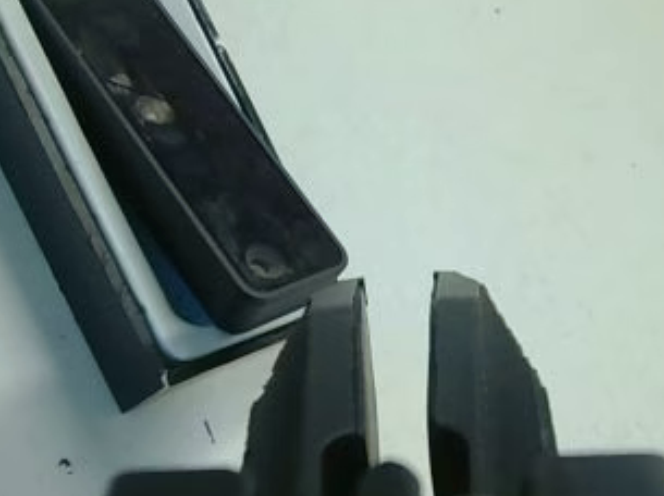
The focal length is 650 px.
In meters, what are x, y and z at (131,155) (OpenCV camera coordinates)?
(-0.037, -0.017, 0.128)

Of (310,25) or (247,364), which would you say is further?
(310,25)

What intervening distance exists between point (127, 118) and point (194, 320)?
0.131ft

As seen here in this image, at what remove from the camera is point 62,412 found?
125 millimetres

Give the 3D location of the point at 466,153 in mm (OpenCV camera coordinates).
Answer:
(51, -35, 243)

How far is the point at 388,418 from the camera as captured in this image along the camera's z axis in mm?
170

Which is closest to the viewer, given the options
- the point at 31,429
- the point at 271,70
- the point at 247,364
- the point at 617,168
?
the point at 31,429

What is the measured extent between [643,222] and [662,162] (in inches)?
2.94

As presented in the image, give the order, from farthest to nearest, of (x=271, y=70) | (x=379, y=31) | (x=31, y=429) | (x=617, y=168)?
(x=617, y=168) → (x=379, y=31) → (x=271, y=70) → (x=31, y=429)

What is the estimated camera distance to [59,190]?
0.409 feet

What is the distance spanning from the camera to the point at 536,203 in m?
0.260

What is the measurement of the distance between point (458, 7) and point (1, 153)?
20.7 centimetres

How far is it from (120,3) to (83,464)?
0.094 meters

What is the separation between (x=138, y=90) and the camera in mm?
136

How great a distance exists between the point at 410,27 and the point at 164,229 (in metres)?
0.162

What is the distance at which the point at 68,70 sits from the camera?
13.4cm

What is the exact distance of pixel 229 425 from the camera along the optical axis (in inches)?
5.63

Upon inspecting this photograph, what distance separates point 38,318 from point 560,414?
165mm

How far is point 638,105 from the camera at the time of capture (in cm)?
38.1

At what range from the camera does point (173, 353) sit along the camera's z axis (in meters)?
0.119

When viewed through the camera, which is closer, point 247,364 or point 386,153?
point 247,364

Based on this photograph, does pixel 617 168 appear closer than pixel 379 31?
No

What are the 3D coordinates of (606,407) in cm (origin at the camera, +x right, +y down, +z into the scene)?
(10.5, 6.1, 23.4)
